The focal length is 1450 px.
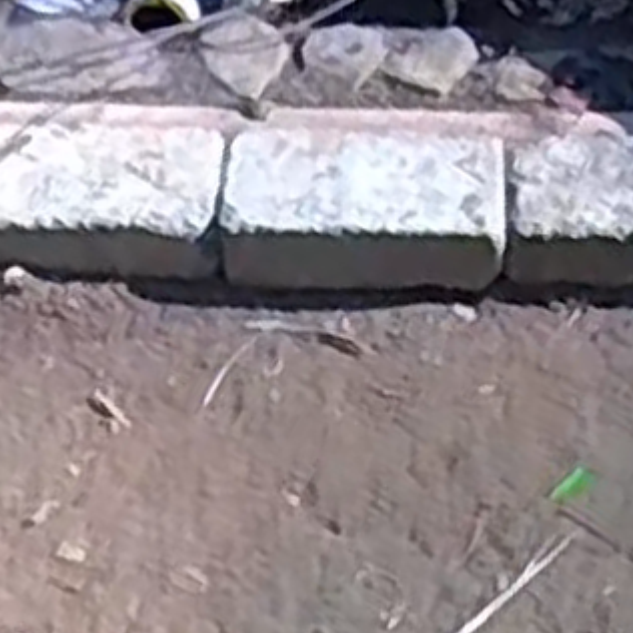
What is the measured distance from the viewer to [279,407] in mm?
1053

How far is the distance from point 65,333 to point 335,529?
25.7 cm

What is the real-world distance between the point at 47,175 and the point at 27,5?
0.239 meters

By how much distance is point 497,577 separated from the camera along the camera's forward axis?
953 mm

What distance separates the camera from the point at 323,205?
3.505 ft

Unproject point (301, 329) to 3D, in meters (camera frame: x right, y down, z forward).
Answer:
(-0.011, 0.010, 1.090)

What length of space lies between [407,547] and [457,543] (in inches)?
1.34

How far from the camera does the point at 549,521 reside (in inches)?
38.34

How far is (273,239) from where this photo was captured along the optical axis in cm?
107.1

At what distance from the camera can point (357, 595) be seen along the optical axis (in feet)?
3.128

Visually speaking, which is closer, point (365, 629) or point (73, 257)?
point (365, 629)

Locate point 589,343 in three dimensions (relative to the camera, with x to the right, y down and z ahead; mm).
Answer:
(205, 20, 1074)

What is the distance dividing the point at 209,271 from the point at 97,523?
208mm

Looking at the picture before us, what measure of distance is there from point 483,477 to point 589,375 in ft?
0.403

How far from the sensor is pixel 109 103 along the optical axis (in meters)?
1.177

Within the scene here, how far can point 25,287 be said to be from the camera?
3.617ft

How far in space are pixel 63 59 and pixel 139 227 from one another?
213mm

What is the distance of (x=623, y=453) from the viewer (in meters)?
1.008

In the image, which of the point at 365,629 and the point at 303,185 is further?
the point at 303,185

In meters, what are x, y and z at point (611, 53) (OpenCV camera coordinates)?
(0.243, -0.217, 1.192)
